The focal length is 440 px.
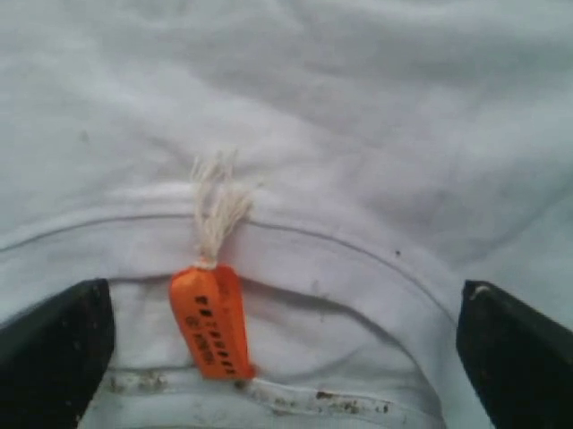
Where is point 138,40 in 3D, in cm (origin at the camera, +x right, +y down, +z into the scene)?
(-3.6, -3.8, 10.8)

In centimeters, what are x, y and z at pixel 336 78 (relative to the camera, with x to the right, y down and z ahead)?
(1.3, -3.0, 11.5)

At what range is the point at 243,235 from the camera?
5.01 inches

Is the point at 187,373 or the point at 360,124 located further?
the point at 187,373

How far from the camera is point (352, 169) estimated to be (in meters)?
0.123

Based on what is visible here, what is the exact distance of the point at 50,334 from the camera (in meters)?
0.090

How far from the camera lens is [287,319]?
136 millimetres

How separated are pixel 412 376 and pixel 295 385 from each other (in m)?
0.039

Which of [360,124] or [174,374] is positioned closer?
[360,124]

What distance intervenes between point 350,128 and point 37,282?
0.325ft

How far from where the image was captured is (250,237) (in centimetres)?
12.8

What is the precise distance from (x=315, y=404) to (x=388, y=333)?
0.034 metres

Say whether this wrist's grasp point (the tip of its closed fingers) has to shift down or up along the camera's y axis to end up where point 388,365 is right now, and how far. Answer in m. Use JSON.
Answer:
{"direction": "down", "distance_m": 0.024}

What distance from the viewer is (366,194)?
0.126m

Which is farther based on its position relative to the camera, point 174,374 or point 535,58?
point 174,374

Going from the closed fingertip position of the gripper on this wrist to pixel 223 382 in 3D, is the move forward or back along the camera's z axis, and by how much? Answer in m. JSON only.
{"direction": "forward", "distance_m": 0.024}

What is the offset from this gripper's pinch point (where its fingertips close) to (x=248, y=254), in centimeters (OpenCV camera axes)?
(-1.2, -1.4, 1.0)

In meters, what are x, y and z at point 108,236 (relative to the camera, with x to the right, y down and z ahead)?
(-0.049, 0.012, 0.124)

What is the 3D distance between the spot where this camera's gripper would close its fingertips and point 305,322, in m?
0.019

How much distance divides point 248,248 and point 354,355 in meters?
0.050

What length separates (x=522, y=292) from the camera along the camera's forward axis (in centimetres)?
14.1

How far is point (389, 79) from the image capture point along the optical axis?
0.116 m

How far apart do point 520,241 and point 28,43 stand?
0.476 feet

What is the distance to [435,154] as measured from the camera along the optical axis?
123 mm

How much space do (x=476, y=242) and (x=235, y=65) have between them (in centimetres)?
8.8
